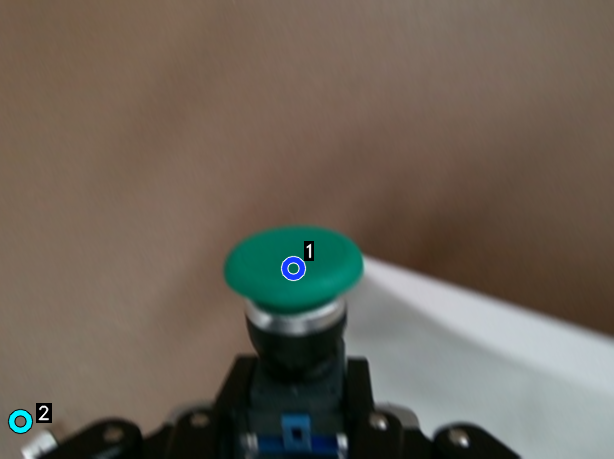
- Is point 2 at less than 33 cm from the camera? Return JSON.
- {"value": false}
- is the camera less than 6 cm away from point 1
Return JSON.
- {"value": false}
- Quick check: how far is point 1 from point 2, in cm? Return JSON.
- {"value_cm": 44.9}
